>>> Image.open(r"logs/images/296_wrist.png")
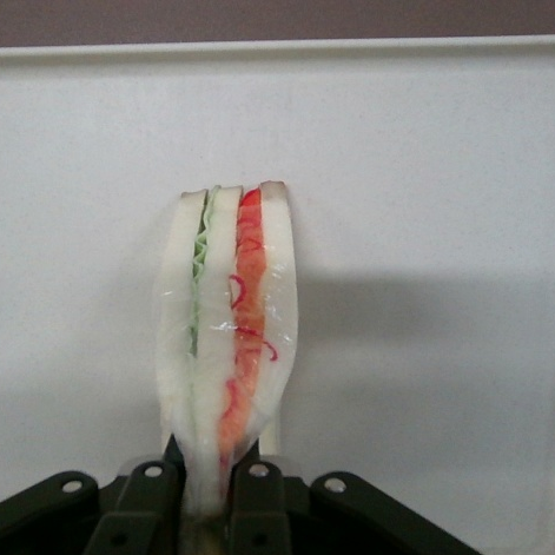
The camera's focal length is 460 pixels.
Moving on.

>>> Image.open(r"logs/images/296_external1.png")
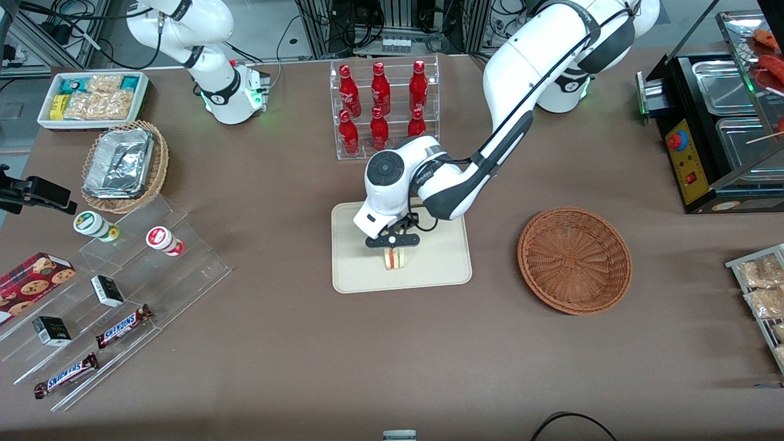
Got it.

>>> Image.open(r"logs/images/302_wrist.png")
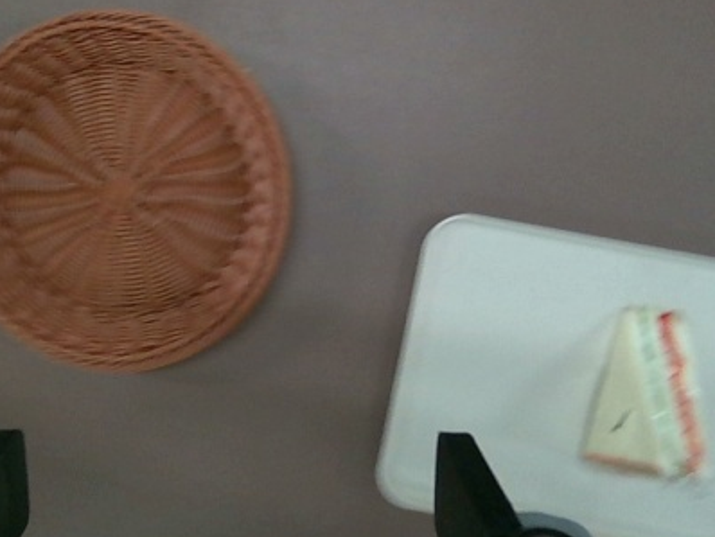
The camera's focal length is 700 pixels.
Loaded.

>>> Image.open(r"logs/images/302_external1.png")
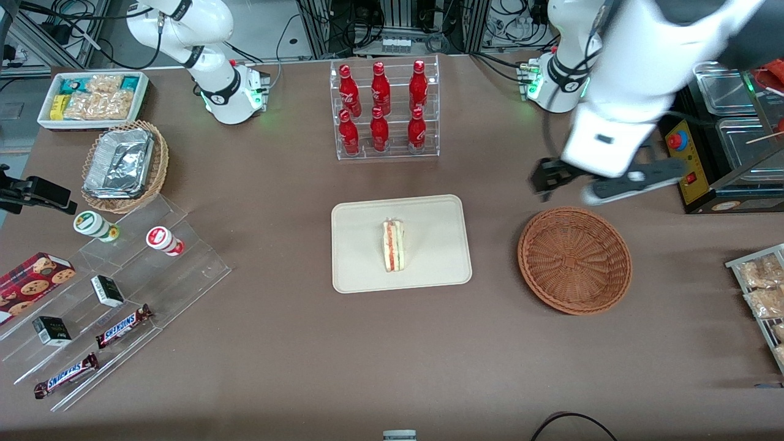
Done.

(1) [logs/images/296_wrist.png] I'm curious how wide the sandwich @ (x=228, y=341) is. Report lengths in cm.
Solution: 4
